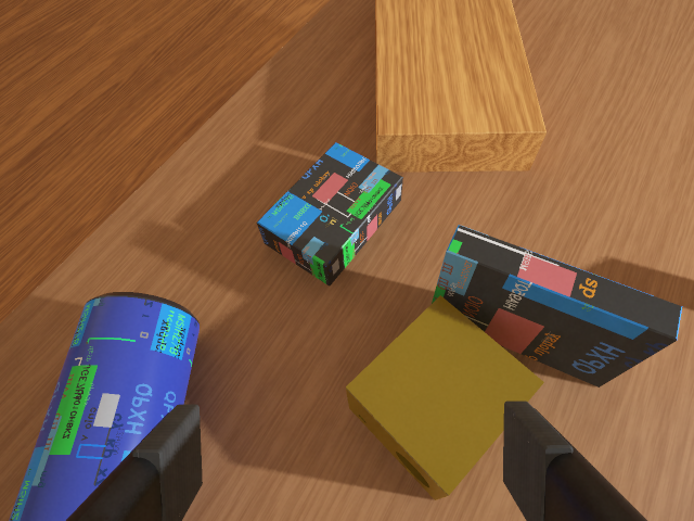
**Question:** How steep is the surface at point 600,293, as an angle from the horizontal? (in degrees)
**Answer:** 0

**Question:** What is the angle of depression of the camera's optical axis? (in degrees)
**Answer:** 60

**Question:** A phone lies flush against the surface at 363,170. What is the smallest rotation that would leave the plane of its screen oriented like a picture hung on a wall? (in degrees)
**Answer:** 90

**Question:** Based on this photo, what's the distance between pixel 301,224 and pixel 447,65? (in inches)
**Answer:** 7.2

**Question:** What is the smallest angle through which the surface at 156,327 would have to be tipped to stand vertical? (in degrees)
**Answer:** 49

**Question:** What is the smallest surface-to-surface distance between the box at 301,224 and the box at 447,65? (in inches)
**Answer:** 0.5

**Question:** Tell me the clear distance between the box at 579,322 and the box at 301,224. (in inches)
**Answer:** 2.5

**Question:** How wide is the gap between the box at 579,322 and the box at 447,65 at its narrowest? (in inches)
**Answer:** 4.2

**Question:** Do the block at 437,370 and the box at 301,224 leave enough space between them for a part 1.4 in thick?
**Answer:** yes

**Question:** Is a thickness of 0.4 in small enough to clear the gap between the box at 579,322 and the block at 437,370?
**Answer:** no

